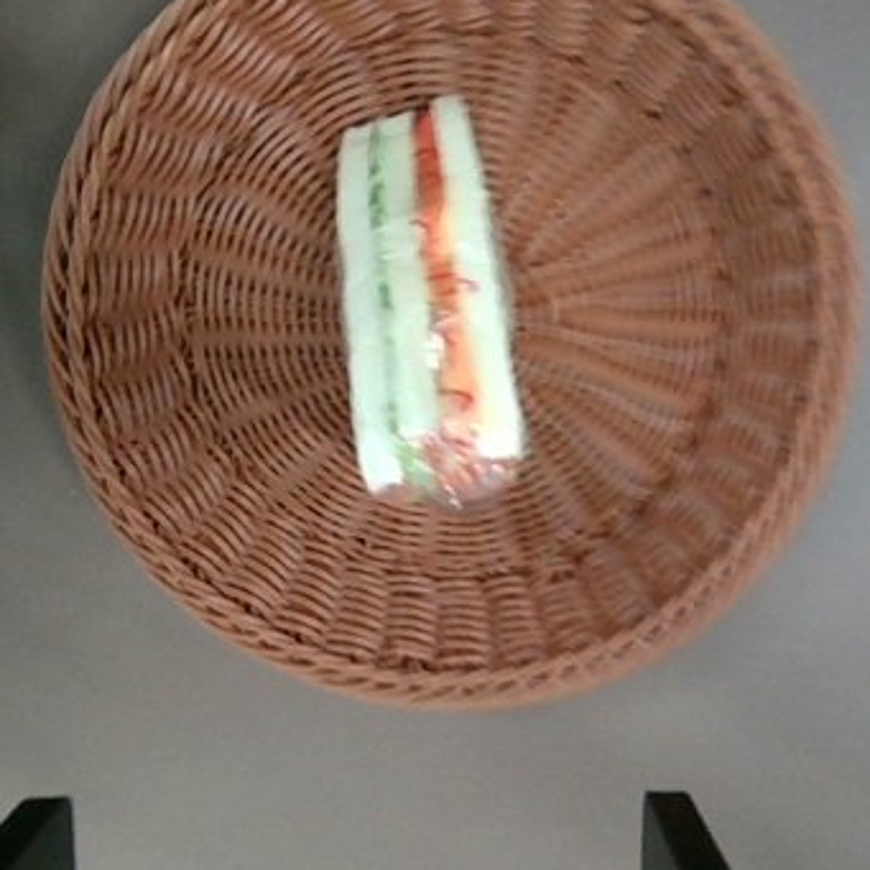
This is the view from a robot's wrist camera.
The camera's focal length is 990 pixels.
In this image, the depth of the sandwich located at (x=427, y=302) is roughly 31.2 cm.
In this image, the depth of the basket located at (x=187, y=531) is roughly 38.6 cm.
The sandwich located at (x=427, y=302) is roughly 5.2 cm across.
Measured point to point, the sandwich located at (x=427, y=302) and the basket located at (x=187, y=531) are 14.8 cm apart.
